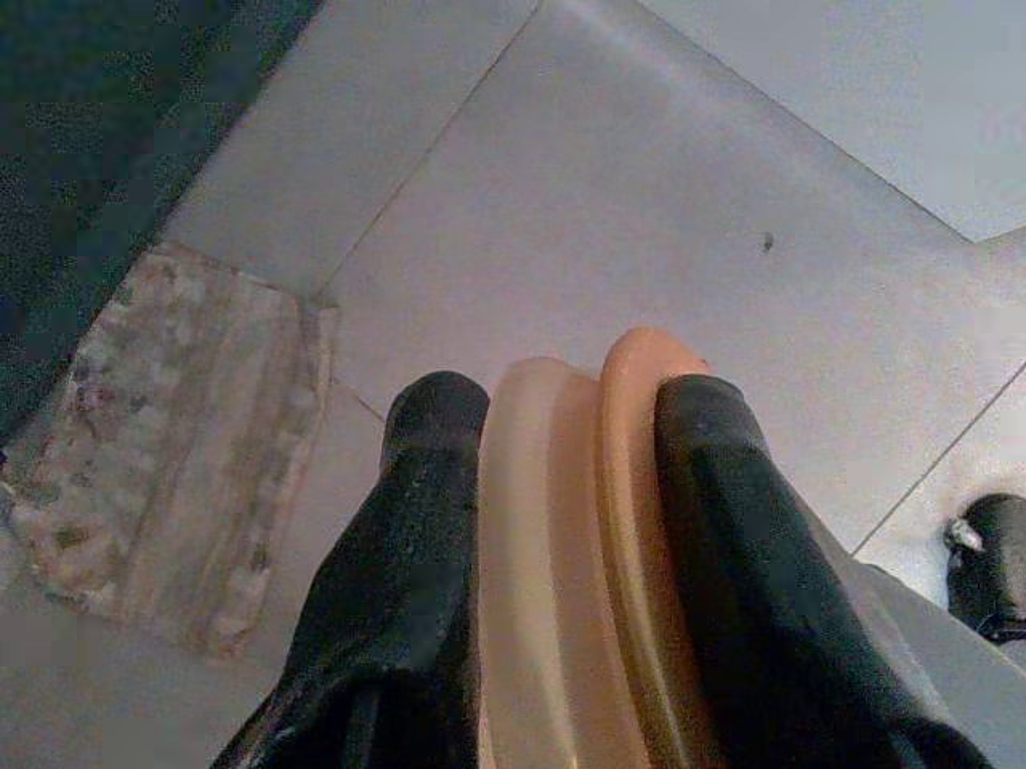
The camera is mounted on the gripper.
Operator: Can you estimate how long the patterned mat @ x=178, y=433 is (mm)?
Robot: I'd guess 409 mm.
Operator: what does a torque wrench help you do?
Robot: it helps you tighten a bolt to a specific torque.
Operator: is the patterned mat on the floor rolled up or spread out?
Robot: spread out
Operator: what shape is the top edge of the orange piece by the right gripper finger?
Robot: rounded, curved
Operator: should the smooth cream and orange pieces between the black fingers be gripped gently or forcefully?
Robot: gently
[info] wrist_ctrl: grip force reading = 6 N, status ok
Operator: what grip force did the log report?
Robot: 6 newtons
